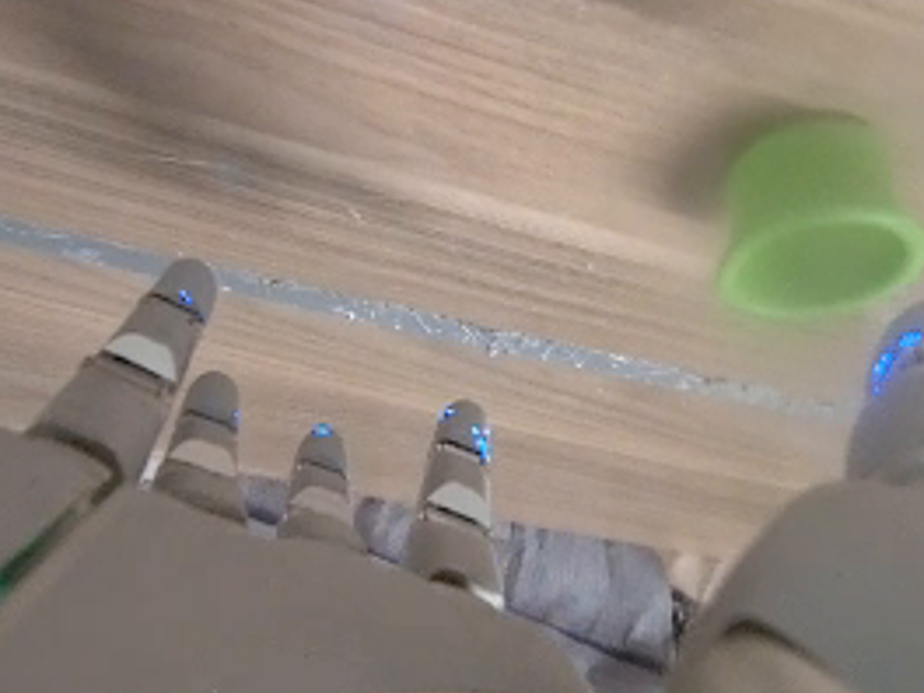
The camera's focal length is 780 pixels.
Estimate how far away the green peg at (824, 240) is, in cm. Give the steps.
Physical span ≈ 4.9 cm
Opposite edges: (824, 117), (824, 313)
Span in the image = 313 - 117 = 196 px
Depth = focal length × physical span / span in the image = 780 × 4.9 / 196 = 19.5 cm
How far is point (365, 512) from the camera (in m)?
0.55
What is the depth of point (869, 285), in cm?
20.9
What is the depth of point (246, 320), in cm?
33.1
